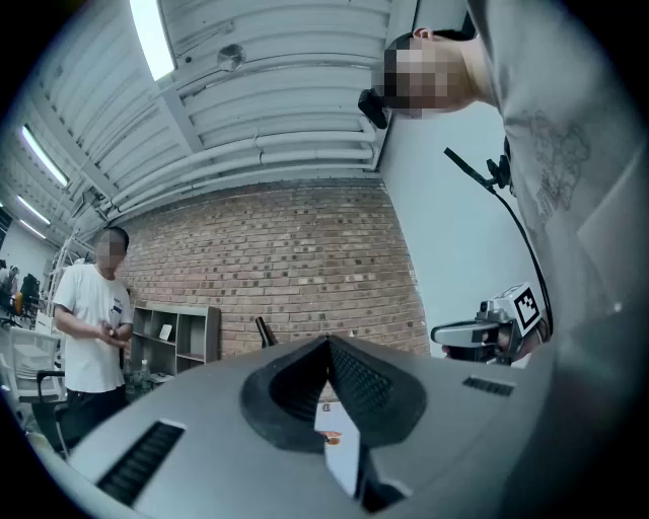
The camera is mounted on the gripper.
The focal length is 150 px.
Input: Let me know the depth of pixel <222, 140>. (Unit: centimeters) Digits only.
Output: 121.9
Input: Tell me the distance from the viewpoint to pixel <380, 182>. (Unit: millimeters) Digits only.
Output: 1404
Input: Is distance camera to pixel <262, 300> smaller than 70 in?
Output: Yes
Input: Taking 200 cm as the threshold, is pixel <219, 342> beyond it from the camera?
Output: No
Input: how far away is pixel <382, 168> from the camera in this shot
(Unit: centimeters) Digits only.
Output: 139.5
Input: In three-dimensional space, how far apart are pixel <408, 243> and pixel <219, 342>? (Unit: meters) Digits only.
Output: 1.509
